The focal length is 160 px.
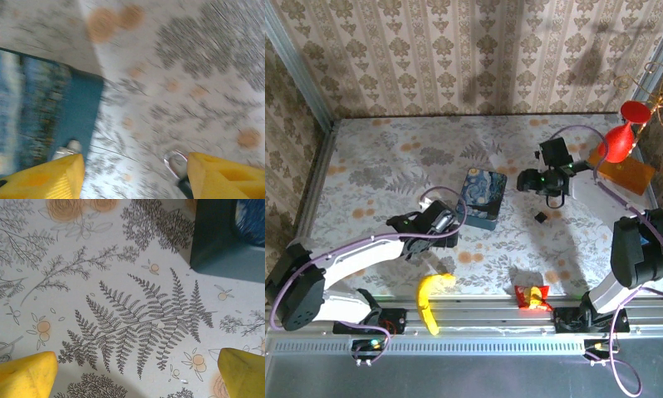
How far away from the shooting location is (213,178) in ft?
0.212

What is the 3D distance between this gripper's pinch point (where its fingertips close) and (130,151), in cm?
10.9

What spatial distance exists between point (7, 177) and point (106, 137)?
0.143m

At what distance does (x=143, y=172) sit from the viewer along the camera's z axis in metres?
0.194

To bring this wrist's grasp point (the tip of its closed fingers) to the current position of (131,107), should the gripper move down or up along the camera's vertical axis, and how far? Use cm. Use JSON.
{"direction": "up", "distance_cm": 2.5}

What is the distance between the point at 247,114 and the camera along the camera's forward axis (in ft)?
0.527

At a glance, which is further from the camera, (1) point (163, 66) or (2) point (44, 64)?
(1) point (163, 66)

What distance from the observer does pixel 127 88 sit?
199 mm

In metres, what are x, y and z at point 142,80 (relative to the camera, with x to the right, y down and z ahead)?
(0.010, -0.022, 0.193)

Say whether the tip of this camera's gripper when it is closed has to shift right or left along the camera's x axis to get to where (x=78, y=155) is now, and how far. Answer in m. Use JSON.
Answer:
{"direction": "left", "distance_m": 0.031}

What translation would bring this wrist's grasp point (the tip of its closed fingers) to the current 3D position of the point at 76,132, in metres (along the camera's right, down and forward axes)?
(-0.061, -0.001, 0.074)

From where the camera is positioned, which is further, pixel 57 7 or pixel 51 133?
pixel 57 7

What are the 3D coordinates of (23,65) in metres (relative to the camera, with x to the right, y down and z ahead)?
(-0.103, -0.032, 0.149)

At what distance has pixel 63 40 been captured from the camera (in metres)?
0.226

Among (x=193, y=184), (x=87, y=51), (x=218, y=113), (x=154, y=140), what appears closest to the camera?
(x=193, y=184)

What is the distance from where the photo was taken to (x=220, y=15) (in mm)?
167

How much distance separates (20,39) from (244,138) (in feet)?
1.086

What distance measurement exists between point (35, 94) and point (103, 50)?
98mm

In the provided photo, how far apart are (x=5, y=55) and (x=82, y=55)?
85 mm

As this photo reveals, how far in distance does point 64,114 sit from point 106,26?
0.127 meters

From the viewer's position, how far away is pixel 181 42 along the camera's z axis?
7.05 inches

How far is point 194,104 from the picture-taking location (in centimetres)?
17.6

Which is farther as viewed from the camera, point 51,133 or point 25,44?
point 25,44

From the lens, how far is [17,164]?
0.154 meters

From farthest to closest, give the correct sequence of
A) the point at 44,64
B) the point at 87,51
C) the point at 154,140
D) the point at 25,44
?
the point at 25,44, the point at 87,51, the point at 154,140, the point at 44,64

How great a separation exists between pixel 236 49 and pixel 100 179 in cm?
22.1

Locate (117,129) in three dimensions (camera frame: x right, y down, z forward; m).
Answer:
(-0.021, 0.037, 0.203)
